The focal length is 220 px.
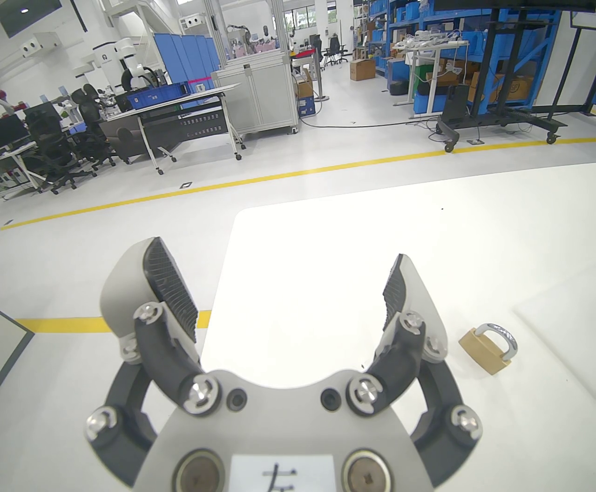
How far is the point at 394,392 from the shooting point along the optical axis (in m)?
0.064

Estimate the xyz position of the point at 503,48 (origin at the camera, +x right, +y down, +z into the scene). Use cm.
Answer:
(194.6, -180.6, 175.7)

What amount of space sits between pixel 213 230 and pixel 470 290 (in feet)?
5.149

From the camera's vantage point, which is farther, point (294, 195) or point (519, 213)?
point (294, 195)

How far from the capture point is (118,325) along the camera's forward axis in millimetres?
83

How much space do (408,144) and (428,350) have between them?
101.35 inches

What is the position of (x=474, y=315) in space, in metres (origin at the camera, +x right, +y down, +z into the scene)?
(0.233, 0.086, 0.269)

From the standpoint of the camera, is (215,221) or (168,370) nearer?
(168,370)

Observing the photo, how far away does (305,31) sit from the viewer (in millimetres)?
5245

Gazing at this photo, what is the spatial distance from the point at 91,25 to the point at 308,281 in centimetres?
592.1

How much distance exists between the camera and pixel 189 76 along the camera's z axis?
2.724m

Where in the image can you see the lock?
(484, 351)

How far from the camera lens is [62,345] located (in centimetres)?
110.1

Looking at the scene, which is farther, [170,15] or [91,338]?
[170,15]

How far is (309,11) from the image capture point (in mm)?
5008

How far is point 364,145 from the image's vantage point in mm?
2269

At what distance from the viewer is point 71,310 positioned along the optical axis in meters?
1.294

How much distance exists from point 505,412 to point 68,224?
122.84 inches
